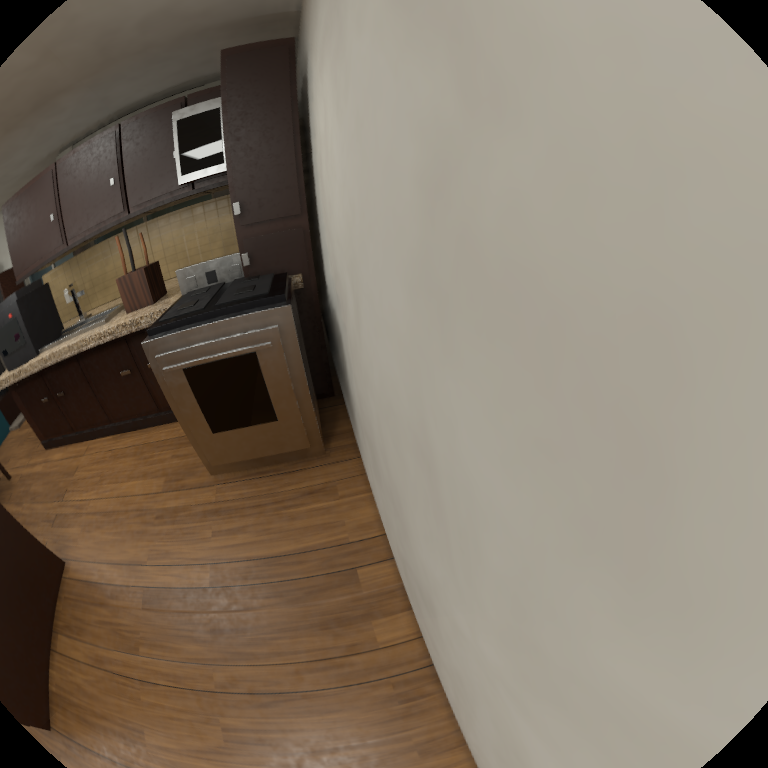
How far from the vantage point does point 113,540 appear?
109.9cm

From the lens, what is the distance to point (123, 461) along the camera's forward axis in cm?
162.8

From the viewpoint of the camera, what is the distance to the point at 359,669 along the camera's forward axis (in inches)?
30.11

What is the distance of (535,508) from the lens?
0.180m

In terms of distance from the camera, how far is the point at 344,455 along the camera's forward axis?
1.712 m

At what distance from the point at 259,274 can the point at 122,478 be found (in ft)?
5.725

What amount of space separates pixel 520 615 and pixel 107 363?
2.626 m

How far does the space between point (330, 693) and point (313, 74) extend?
96.98 inches

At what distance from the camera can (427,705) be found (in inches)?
24.57

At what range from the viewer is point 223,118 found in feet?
3.242

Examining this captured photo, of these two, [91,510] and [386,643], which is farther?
[91,510]

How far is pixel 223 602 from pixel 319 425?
1.130 m

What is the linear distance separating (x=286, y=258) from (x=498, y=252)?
164.5 centimetres

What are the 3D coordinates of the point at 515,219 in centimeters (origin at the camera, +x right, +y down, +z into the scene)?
(7.6, -9.5, 14.4)

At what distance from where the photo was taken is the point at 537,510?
17.8 cm

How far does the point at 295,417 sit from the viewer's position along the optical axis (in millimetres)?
1472

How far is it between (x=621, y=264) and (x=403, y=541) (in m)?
0.892

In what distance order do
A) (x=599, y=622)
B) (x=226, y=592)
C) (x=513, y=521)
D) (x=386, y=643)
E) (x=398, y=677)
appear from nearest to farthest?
(x=599, y=622)
(x=513, y=521)
(x=398, y=677)
(x=386, y=643)
(x=226, y=592)

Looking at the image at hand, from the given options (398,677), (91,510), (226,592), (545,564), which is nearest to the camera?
(545,564)

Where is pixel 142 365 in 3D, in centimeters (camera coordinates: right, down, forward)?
(-176.5, -13.5, 169.6)

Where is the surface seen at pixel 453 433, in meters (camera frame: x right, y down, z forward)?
(0.073, 0.052, 0.308)

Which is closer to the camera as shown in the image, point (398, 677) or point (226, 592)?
point (398, 677)

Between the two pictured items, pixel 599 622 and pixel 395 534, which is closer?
pixel 599 622
